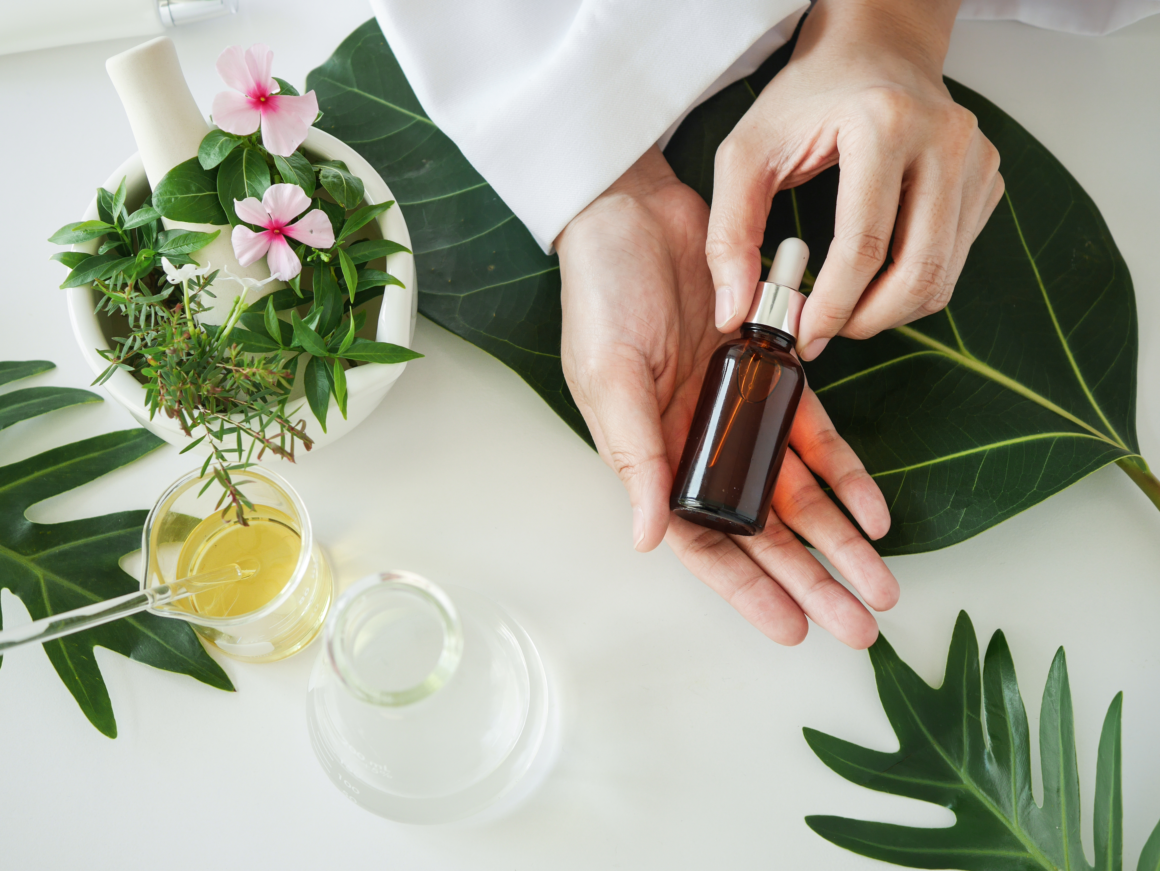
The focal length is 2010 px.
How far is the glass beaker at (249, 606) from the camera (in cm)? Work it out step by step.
Endpoints: (249, 467), (249, 662)
True size ≈ 6.6 cm
Size in pixels = 662 − 467 = 195 px
Distance = focal length × true size ÷ size in pixels = 2010 × 6.6 ÷ 195 = 68.0 cm
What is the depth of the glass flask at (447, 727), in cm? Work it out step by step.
Endpoints: (306, 701), (547, 701)
True size ≈ 7.6 cm
Size in pixels = 547 − 306 = 241 px
Distance = focal length × true size ÷ size in pixels = 2010 × 7.6 ÷ 241 = 63.4 cm
